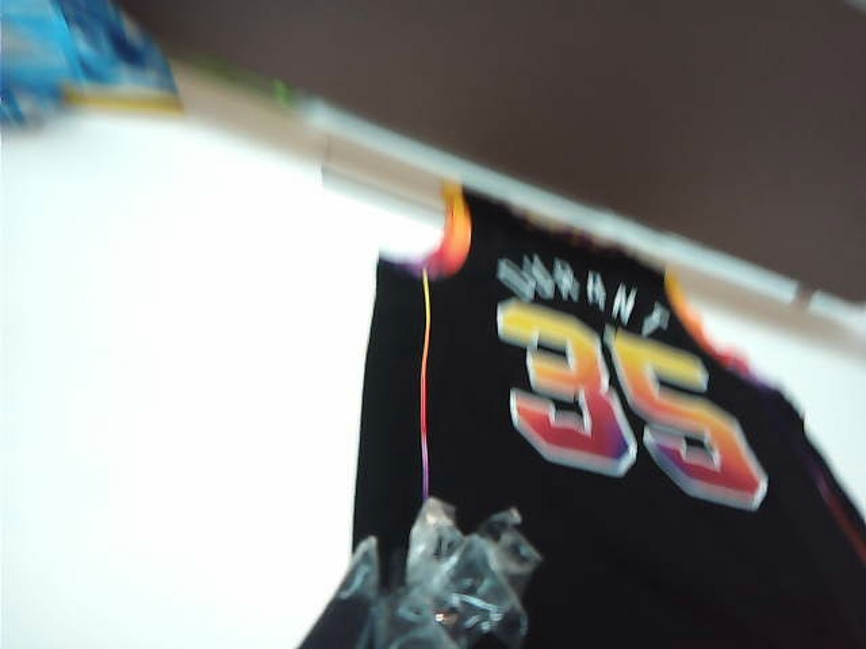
Is the jersey at <609, 475> leftward or rightward of the gripper?
=> Right
